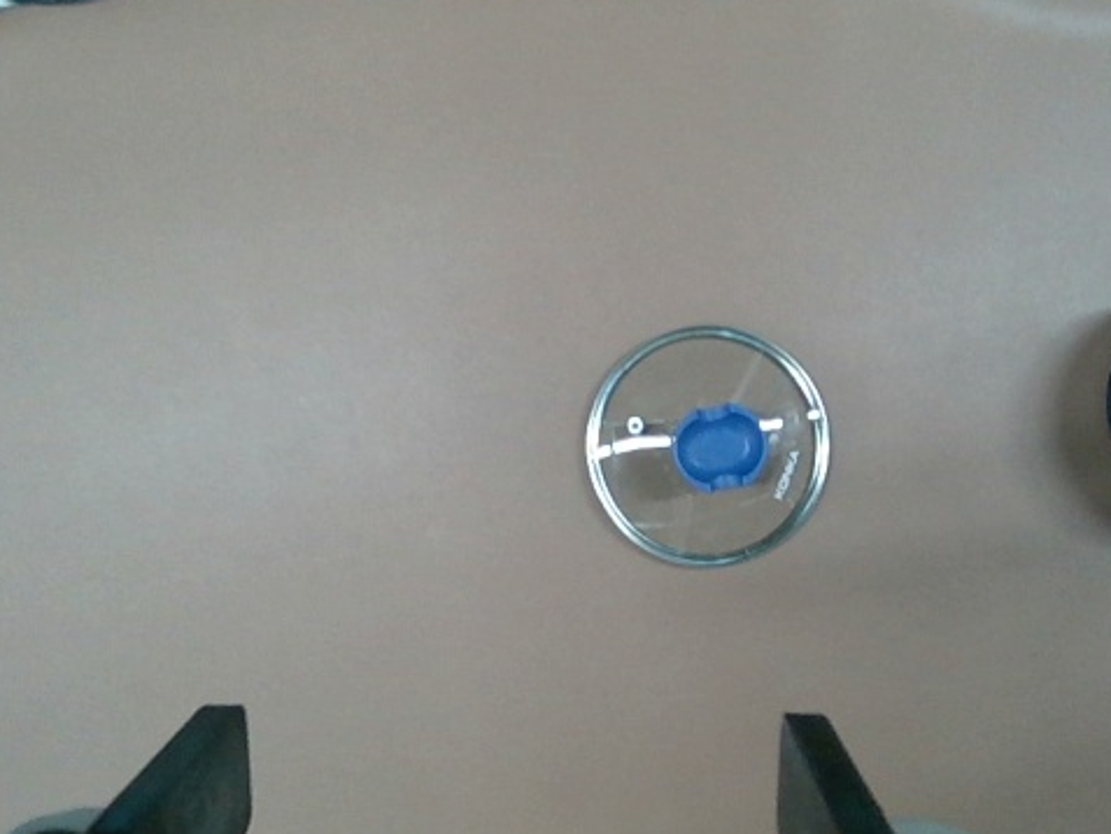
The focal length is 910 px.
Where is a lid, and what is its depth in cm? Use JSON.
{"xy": [706, 446], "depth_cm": 60.0}
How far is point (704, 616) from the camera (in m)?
0.650
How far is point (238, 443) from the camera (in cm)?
65.3
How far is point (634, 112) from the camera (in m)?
0.657
